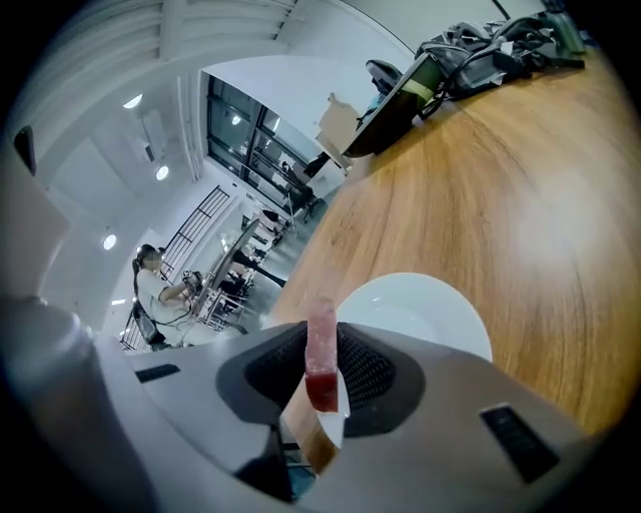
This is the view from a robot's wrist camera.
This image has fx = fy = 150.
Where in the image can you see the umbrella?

Not in this picture

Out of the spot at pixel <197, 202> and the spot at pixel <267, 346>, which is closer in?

spot at pixel <267, 346>

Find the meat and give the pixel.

<323, 351>

